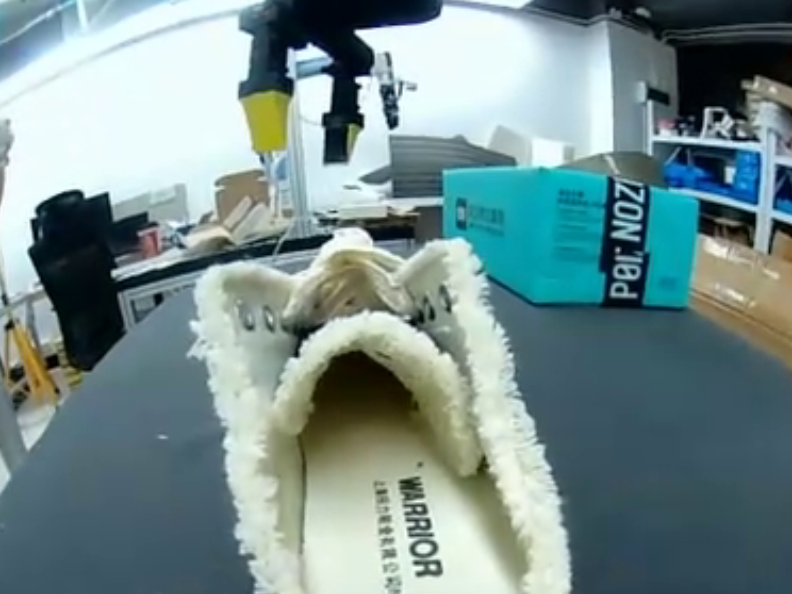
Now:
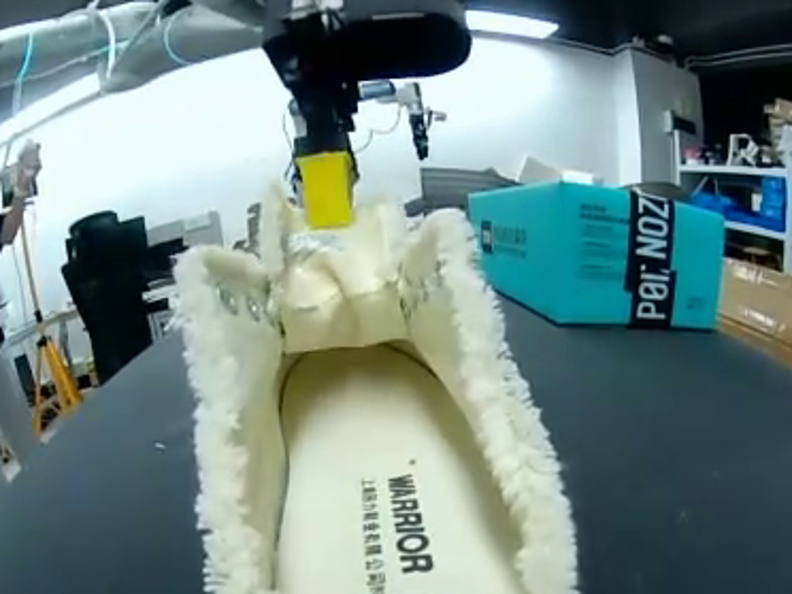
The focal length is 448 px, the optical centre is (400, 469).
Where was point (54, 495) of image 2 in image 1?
[54, 493]
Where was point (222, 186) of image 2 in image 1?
[188, 158]
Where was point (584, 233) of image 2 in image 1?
[561, 216]
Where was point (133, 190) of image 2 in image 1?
[98, 166]
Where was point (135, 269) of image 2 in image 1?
[101, 246]
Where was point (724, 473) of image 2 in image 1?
[693, 457]
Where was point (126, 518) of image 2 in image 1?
[134, 514]
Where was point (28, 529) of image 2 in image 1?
[34, 530]
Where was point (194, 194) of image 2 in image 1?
[160, 167]
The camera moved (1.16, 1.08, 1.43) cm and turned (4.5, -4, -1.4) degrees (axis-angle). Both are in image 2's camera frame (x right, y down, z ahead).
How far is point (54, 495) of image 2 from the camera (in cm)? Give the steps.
Same point in image 1: (54, 493)
Lens distortion: too large to triangulate
Estimated depth ≈ 19.8 cm
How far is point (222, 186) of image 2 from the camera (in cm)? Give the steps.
Same point in image 1: (188, 158)
Lens distortion: too large to triangulate
Estimated depth ≈ 255.8 cm
